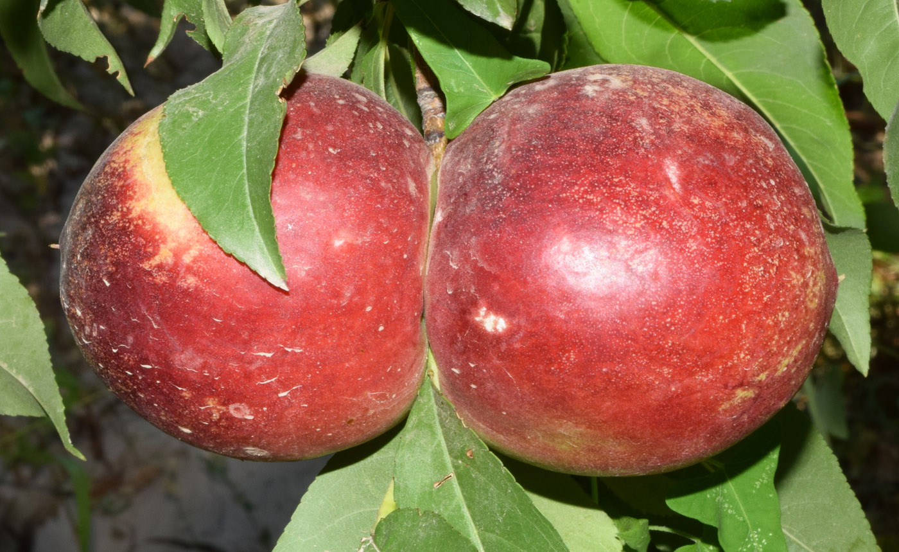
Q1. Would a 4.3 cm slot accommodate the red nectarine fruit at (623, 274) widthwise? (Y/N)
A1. N

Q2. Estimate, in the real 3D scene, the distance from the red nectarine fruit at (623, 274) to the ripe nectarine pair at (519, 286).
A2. Estimated: 1.8 cm.

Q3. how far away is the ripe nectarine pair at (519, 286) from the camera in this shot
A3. Somewhere near 20.6 cm.

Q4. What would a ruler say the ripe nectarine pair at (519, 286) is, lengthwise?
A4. 13.3 cm or so.

